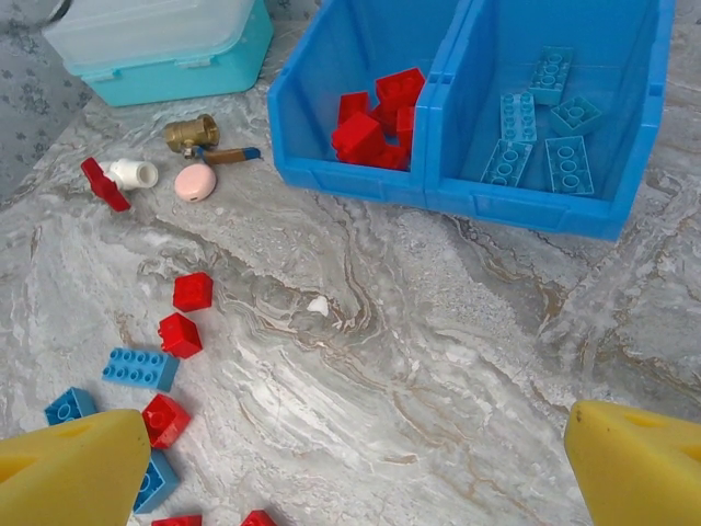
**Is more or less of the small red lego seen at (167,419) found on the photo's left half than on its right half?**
more

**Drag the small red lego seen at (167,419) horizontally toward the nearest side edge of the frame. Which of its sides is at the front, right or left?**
left

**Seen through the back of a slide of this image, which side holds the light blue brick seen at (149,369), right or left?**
right

